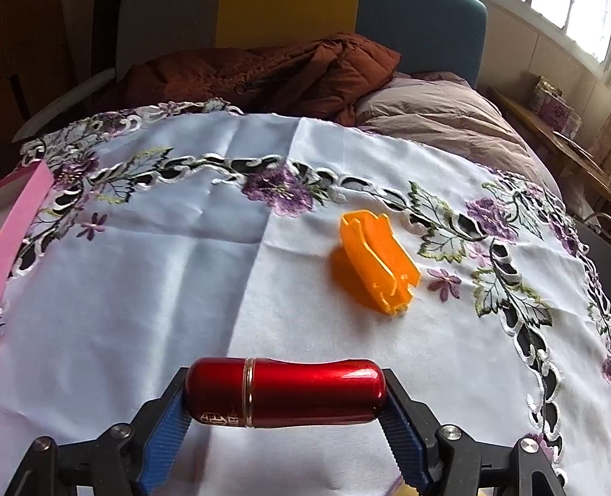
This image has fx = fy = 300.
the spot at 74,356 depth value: 11.9 cm
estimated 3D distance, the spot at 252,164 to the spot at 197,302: 14.0 cm
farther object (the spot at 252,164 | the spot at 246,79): the spot at 246,79
